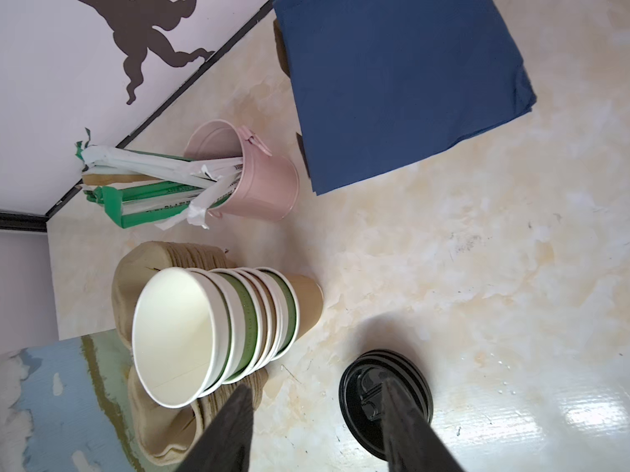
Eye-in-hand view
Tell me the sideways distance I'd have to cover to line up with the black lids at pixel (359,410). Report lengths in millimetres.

45 millimetres to the right.

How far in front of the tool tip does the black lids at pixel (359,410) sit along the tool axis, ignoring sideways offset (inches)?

5.2 inches.

